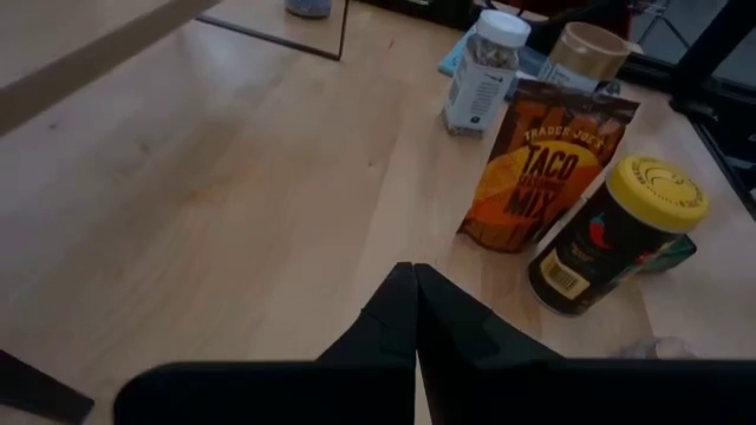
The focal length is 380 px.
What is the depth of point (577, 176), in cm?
24.7
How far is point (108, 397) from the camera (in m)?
0.182
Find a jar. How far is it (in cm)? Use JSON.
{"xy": [489, 60], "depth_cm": 32.6}
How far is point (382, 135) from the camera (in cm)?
36.1
